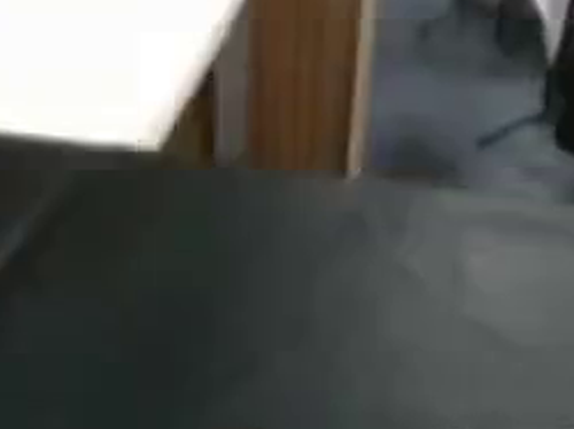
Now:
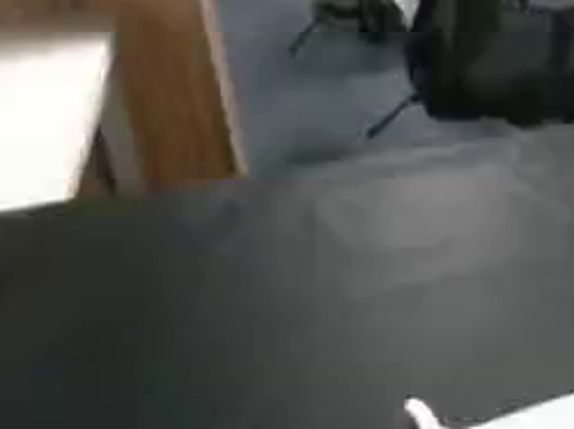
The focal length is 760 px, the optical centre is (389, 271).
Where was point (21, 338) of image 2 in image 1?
[40, 336]
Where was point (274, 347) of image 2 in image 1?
out of view
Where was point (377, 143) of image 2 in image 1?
[491, 157]
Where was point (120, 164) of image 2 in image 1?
[225, 110]
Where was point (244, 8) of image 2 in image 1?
out of view
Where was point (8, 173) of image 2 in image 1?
[97, 93]
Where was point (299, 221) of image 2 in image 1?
[442, 270]
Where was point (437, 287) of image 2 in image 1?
out of view
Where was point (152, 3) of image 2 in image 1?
out of view
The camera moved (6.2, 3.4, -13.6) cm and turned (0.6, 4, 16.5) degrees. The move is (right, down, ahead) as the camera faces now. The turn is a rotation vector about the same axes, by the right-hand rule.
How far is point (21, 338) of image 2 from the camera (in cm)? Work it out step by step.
In image 1: (40, 336)
Lens distortion: small
With the camera's turn undone = (40, 336) rotated by (-0.6, -4, -16.5) degrees = (9, 454)
Disparity in y = 454 − 338 = 116 px
Pixels from centre = 454 − 271 = 183 px
Depth = (focal length × move down − pixels from centre × move ahead) / disparity = (760 × 3.4 − 183 × (-13.6)) / 116 = (2584 − (-2488.8)) / 116 = 5072.8 / 116 = 43.7 cm
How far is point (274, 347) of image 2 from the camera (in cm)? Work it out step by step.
In image 1: out of view, so can't triangulate
Estimated depth ≈ 41.5 cm
